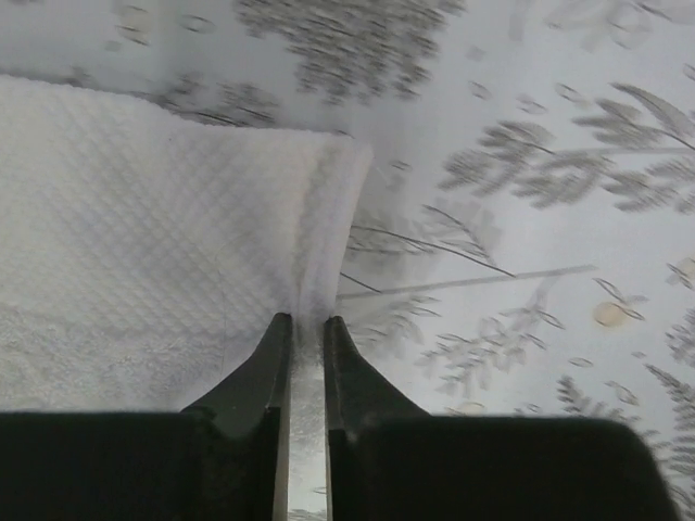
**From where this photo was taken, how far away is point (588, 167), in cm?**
14.8 cm.

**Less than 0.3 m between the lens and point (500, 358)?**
Yes.

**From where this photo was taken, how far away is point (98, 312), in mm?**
149 mm.

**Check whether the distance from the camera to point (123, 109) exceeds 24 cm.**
No.

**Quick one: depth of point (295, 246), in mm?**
149 mm.

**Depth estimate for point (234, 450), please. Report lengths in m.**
0.043 m.

